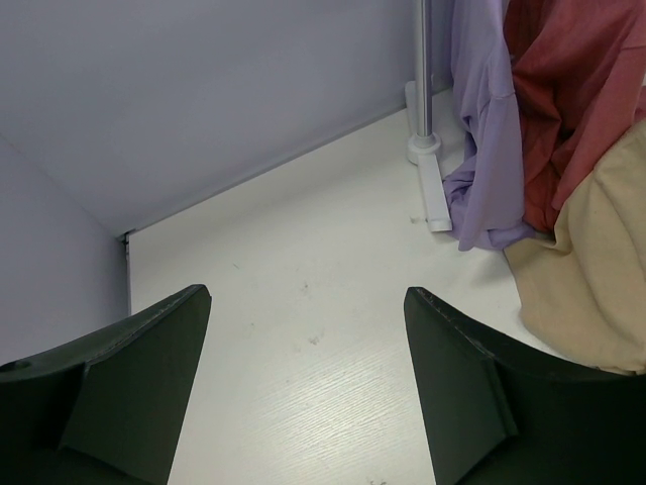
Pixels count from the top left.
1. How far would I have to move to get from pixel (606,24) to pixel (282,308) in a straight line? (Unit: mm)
Around 478 millimetres, point to point.
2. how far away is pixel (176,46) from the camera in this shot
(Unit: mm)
Close to 587 millimetres.
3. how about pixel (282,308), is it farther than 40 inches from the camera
no
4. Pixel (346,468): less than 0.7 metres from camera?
yes
